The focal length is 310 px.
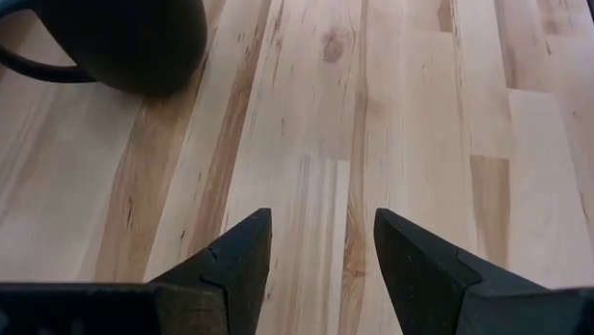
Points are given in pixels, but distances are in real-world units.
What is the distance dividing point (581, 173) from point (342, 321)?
0.728 feet

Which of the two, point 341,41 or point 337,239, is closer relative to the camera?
point 337,239

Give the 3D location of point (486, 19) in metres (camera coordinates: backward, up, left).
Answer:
(-0.303, 0.145, -0.186)

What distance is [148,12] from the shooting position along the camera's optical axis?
0.632 feet

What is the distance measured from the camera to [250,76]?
0.272 metres

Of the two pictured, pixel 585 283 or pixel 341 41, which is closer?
pixel 585 283

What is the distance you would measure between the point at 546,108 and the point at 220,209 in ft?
0.936

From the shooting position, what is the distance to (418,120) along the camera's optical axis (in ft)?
0.848

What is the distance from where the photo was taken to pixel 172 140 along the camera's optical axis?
24.7 centimetres

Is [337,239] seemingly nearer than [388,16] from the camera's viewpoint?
Yes

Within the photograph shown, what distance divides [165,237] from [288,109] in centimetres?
13.5

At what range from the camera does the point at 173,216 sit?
224 mm

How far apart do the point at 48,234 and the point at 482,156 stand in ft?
1.078

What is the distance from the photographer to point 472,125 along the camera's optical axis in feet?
0.845

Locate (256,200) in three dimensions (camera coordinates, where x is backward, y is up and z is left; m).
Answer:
(-0.230, -0.024, 0.030)

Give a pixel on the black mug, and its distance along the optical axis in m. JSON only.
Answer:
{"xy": [114, 36], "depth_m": 0.193}

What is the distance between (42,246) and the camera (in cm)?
21.5

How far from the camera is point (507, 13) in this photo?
307 millimetres
